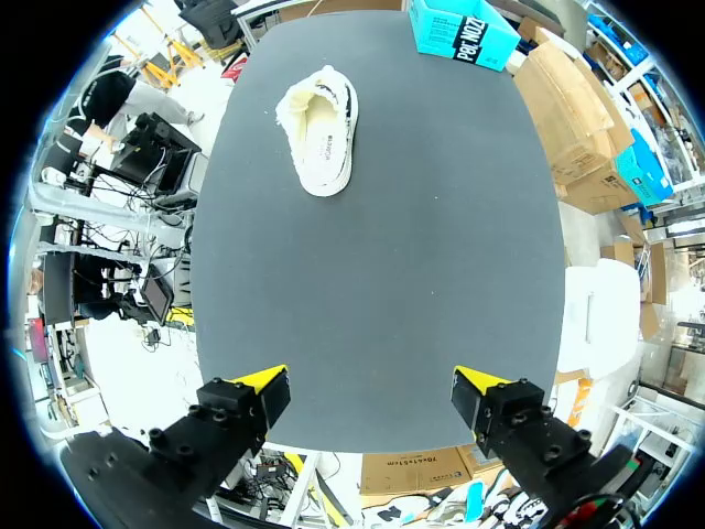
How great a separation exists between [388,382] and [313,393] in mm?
119

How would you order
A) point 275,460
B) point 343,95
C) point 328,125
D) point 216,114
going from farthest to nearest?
point 216,114 → point 275,460 → point 328,125 → point 343,95

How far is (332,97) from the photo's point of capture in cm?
25.0

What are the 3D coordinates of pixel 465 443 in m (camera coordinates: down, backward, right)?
(0.298, -0.320, 0.179)

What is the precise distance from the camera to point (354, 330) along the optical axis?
0.327m

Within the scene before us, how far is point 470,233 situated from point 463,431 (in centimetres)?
33.8

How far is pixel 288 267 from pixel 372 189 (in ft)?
0.566

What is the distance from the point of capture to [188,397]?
1.104m

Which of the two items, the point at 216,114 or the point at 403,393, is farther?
the point at 216,114

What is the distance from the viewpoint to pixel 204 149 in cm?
113.1

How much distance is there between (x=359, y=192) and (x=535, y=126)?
0.447 meters

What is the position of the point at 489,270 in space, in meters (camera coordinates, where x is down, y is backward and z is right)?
(-0.016, -0.324, 0.189)

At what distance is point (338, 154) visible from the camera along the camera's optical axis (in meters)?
0.308

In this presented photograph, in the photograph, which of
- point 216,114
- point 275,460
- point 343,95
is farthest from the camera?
point 216,114

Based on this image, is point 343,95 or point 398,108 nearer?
point 343,95

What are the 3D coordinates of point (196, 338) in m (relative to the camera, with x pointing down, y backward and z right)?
(0.107, -0.333, -0.315)

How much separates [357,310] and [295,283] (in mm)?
99

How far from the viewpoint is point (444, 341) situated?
32.4 cm

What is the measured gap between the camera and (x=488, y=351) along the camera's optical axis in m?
0.322

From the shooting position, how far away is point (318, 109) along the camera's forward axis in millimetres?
300

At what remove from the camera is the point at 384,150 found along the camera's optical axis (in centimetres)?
33.0

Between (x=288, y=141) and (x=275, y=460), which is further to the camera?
(x=275, y=460)

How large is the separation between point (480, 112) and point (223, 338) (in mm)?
639
